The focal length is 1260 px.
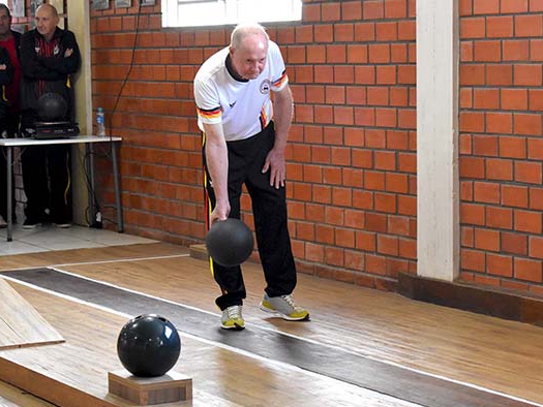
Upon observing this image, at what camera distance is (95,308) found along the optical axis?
20.1 feet

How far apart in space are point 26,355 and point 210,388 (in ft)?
2.82

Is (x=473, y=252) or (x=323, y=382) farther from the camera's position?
(x=473, y=252)

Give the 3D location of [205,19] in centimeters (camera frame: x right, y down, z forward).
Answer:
(-42, -118, 808)

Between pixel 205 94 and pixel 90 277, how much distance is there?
83.5 inches

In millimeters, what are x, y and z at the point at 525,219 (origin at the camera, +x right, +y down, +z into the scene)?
(1162, 73, 5768)

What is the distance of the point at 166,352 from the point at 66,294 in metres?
2.44

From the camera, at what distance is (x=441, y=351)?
5116 mm

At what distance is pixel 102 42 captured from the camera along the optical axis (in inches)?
362

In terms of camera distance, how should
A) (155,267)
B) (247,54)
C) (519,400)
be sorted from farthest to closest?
(155,267)
(247,54)
(519,400)

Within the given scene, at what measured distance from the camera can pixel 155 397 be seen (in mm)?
4153

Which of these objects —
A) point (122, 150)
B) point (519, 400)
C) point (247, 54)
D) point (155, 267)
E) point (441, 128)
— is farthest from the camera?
point (122, 150)

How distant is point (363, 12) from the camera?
6.65 metres

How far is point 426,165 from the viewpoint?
624 cm

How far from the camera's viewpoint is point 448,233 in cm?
615

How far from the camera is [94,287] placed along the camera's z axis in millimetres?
6761

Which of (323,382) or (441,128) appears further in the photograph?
(441,128)

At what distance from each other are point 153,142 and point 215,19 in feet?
3.73

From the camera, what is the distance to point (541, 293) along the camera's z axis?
570cm

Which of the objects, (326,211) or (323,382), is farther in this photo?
(326,211)

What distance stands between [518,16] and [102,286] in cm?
264

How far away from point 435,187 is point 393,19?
0.91 meters

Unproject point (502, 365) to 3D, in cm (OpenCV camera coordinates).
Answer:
(89, 62, 486)
